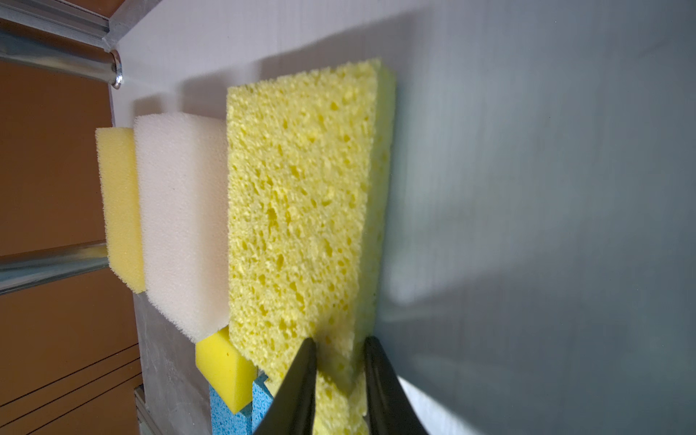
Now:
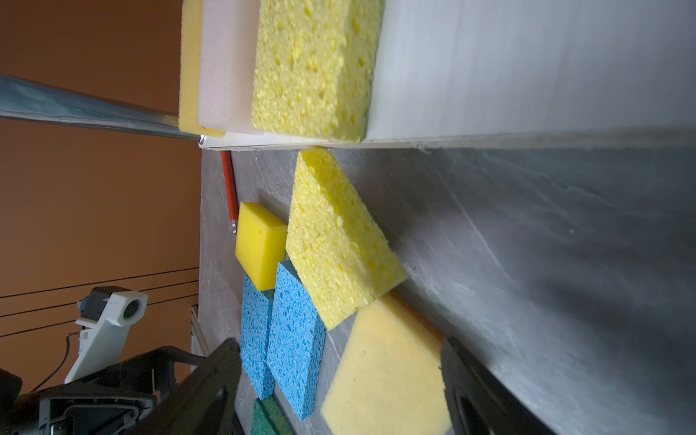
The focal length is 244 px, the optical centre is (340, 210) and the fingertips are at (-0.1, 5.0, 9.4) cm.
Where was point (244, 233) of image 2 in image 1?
[206, 350]
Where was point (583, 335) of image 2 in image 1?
out of view
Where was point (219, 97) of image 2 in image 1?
[182, 304]
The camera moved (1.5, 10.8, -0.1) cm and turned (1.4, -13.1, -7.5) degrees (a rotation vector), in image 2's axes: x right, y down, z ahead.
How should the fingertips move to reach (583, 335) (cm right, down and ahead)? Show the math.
In image 1: out of view, so can't triangulate
Depth by eye ≈ 9.7 cm
Right of the camera ≈ 9.7 cm
Down from the camera ≈ 4.6 cm
Offset = (right, down, depth) − fingertips = (9.7, 4.6, 9.7) − (-0.1, 5.0, 9.4) = (9.8, -0.4, 0.3) cm
Between the fingers? no
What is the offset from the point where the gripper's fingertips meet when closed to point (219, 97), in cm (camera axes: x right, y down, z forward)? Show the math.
In image 1: (182, 304)
Lens distortion: small
Without the rotation = (182, 304) rotated by (-1.4, 13.1, 7.5) degrees = (241, 284)
Parallax in y = 284 − 97 = 187 px
Pixels from centre = 284 − 210 = 74 px
Depth = (focal length × move down − pixels from centre × move ahead) / parallax = (244 × 10.8 − 74 × (-0.1)) / 187 = (2635.2 − (-7.4)) / 187 = 2642.6 / 187 = 14.1 cm
Right of the camera ≈ -7.0 cm
Down from the camera ≈ -6.1 cm
Offset = (right, down, depth) − fingertips = (-7.0, -6.1, 14.1) − (-0.1, 5.0, 9.4) = (-6.9, -11.1, 4.7) cm
Between the fingers? no
